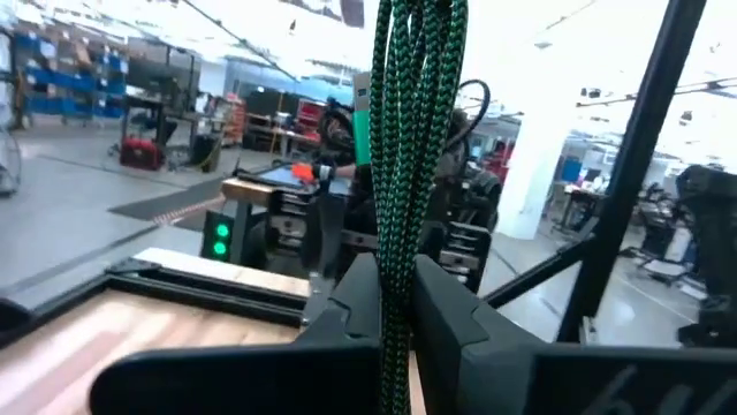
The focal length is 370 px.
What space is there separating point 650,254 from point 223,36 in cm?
631.4

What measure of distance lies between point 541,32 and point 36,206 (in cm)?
549.5

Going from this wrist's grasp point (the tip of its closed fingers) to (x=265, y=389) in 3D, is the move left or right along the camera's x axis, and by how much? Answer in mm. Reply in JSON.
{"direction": "left", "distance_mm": 20}

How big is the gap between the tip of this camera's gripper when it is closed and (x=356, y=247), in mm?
209

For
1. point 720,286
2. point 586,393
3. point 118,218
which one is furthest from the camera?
point 118,218

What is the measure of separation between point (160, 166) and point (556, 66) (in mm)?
5318

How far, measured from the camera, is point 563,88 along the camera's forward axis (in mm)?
4736

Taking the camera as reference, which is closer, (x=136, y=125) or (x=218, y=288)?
(x=218, y=288)

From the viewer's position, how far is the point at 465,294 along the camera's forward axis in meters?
0.079

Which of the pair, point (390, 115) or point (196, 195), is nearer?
point (390, 115)

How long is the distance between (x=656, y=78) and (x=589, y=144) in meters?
5.351

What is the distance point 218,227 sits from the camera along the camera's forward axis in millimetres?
2282

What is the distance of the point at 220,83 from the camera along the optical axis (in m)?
5.099

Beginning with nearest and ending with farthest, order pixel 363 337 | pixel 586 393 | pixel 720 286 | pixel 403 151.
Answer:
pixel 586 393
pixel 363 337
pixel 403 151
pixel 720 286

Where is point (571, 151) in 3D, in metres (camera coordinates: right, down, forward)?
(2.811, -0.823, 5.192)

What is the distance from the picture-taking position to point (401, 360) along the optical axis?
0.093 m

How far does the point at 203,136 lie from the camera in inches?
200.61

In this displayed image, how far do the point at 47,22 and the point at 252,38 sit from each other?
2372mm

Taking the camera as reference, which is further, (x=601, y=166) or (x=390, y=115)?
(x=601, y=166)

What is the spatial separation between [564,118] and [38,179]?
19.415 feet

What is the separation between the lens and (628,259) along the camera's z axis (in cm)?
520.8

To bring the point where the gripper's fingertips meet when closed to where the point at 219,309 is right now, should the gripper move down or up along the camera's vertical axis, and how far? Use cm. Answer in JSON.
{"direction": "down", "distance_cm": 13.5}

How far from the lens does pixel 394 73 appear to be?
0.317ft

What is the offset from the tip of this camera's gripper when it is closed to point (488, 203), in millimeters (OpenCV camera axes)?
(96, -25, 227)

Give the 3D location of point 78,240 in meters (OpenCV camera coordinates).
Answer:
(-2.036, 0.209, 2.570)

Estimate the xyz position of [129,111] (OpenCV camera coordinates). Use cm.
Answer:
(-334.9, -137.3, 512.3)

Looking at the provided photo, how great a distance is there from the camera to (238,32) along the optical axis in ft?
16.190
